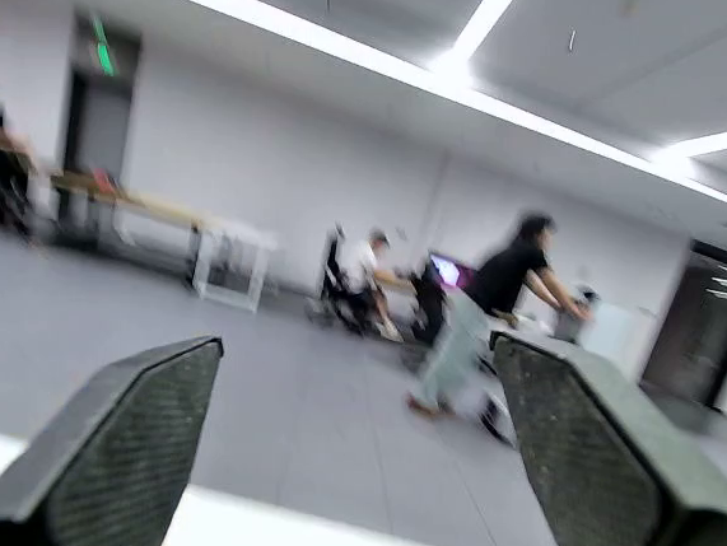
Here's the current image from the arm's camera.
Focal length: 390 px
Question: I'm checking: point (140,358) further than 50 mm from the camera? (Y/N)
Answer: Y

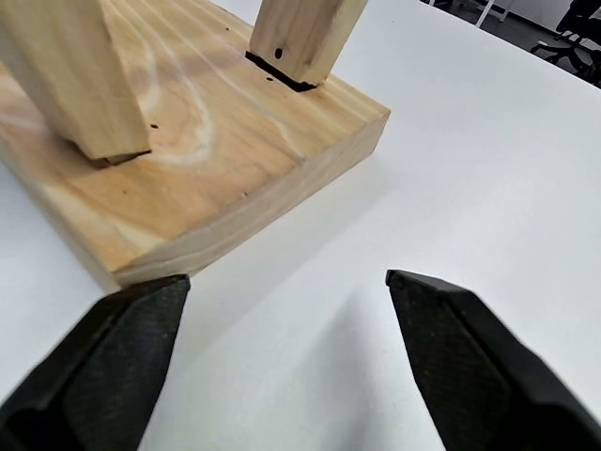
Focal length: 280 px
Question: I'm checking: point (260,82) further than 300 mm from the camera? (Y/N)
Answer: N

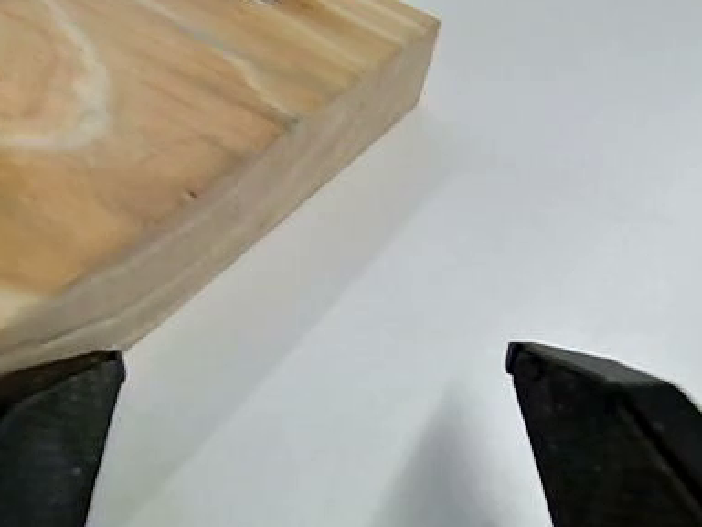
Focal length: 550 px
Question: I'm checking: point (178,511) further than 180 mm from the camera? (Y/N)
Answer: N

